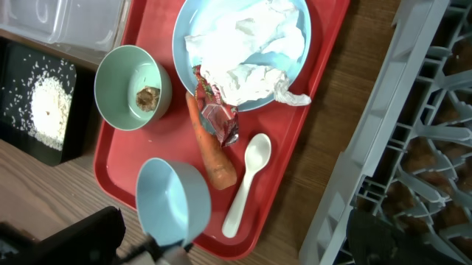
**Question:** Pushing the red tray @ 164,140 leftward: does that bring it nearer the image centre?
**Answer:** no

**Question:** Treating the picture as a map oriented with south at the top, which is further south: the white tissue @ 256,29 or the carrot @ 218,165?
**Answer:** the white tissue

**Question:** Which half of the photo, left or right, would you crop off to keep the part of the red tray @ 164,140?
**Answer:** right

